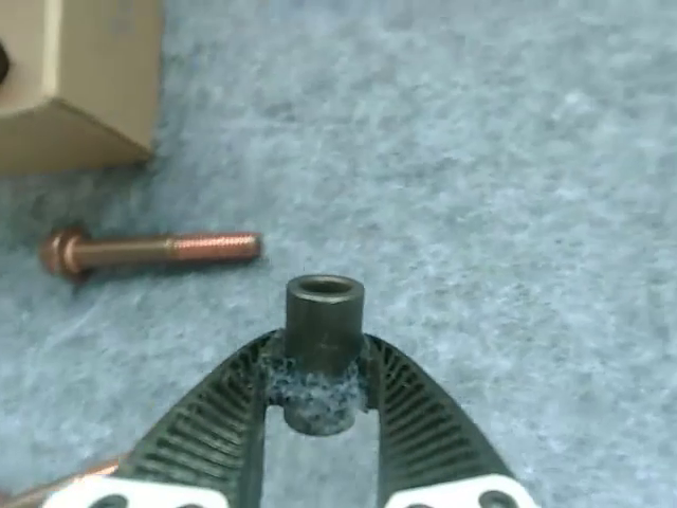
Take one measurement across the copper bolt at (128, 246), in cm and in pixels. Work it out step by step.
Physical size ~ 7.5 cm
Opposite edges: (39, 256), (259, 233)
Apparent size = sqrt((259 - 39)**2 + (256 - 233)**2) = 221 px
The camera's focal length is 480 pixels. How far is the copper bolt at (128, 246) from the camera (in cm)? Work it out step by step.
Depth = focal length * physical size / apparent size = 480 * 7.5 / 221 = 16.3 cm
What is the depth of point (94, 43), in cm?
14.1
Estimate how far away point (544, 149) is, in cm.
15.2
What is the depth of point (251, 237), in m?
0.16
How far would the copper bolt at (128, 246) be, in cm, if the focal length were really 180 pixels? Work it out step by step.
Depth = focal length * physical size / apparent size = 180 * 7.5 / 221 = 6.1 cm
